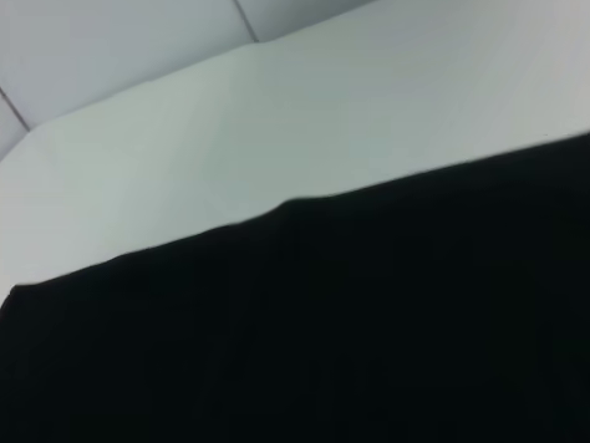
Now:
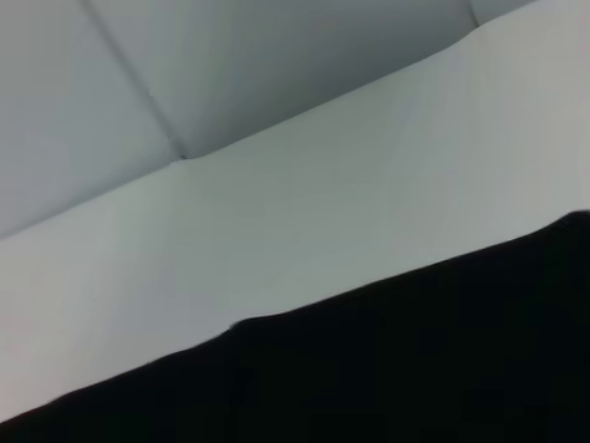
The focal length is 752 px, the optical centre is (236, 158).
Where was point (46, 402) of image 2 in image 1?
[106, 260]
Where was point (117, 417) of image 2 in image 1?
[168, 278]
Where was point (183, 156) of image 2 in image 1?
[255, 38]
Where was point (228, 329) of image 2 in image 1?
[277, 206]
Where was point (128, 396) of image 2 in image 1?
[180, 260]
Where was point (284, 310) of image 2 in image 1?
[333, 193]
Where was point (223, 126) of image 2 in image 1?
[295, 10]
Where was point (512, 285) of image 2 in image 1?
[562, 184]
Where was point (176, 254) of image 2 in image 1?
[236, 134]
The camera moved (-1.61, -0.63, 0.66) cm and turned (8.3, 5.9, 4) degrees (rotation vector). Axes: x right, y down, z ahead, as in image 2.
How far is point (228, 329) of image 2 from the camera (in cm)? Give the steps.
Same point in image 1: (277, 206)
Lens distortion: small
Corrected for the turn = (277, 206) rotated by (-8.3, -5.9, -4) degrees = (207, 317)
Shift in x = 207 − 228 = -21 px
Pixels from centre = 207 − 236 = -29 px
Depth = (focal length × move right − pixels from centre × move ahead) ÷ shift = (752 × (-1.61) − (-29) × 0.66) ÷ (-21) = (-1210.72 − (-19.14)) ÷ (-21) = -1191.58 ÷ (-21) = 56.7 cm
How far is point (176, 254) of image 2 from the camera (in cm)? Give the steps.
Same point in image 1: (236, 134)
Lens distortion: small
Corrected for the turn = (236, 134) rotated by (-8.3, -5.9, -4) degrees = (160, 246)
Shift in x = 160 − 176 = -16 px
Pixels from centre = 160 − 236 = -76 px
Depth = (focal length × move right − pixels from centre × move ahead) ÷ shift = (752 × (-1.61) − (-76) × 0.66) ÷ (-16) = (-1210.72 − (-50.16)) ÷ (-16) = -1160.56 ÷ (-16) = 72.5 cm
